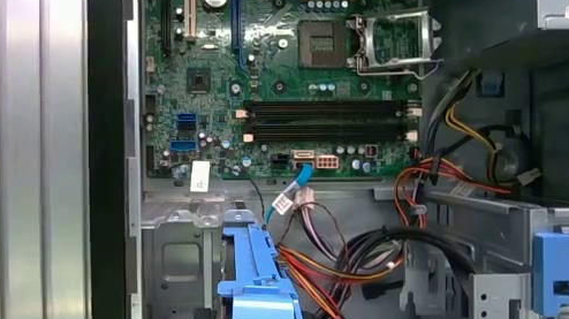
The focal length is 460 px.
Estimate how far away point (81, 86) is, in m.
0.418
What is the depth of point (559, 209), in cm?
25.8
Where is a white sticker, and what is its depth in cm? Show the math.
Pixel: (199, 167)
Edge pixels: (199, 191), (201, 161)
Apparent size = √((201 − 199)² + (191 − 161)²) = 30 px
Real size ≈ 2.3 cm
Depth = focal length × real size / apparent size = 460 × 2.3 / 30 = 35.3 cm
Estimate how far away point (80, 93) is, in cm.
41.8
